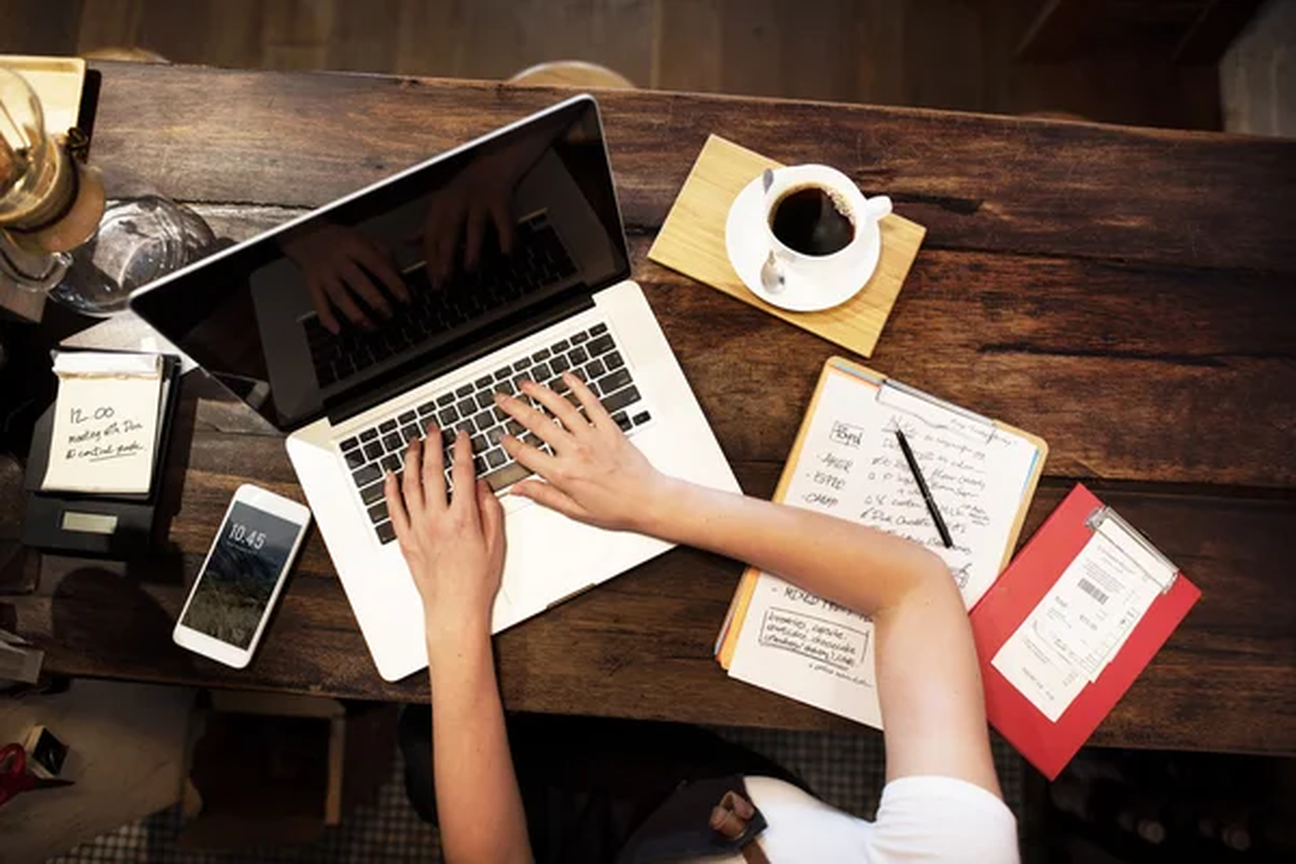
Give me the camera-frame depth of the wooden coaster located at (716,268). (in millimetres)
1068 millimetres
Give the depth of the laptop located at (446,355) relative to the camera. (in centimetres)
104 centimetres
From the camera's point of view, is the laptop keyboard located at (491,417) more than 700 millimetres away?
yes
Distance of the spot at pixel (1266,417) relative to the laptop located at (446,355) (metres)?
0.75 metres
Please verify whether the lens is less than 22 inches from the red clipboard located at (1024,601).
no
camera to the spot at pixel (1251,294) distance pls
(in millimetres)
1081 millimetres
